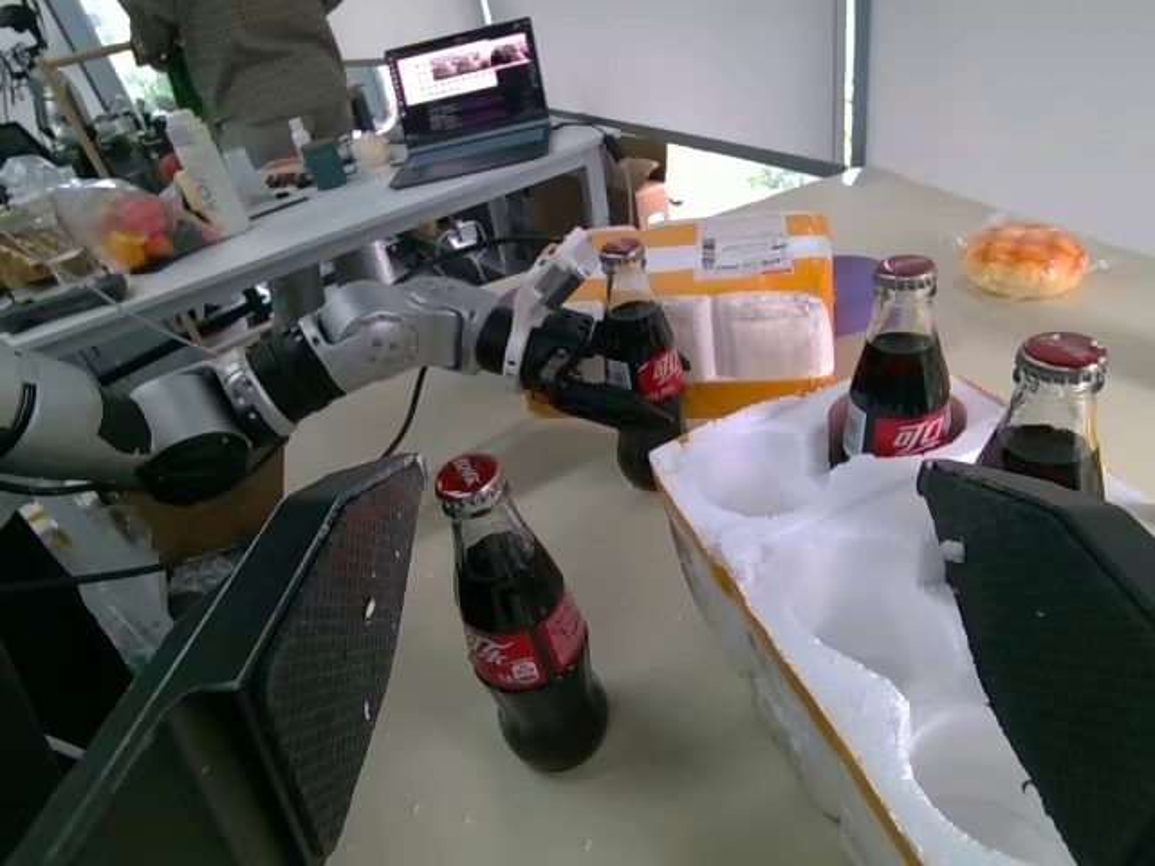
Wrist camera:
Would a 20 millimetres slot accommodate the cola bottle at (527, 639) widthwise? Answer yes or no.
no
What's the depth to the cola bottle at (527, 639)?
299 millimetres, roughly.
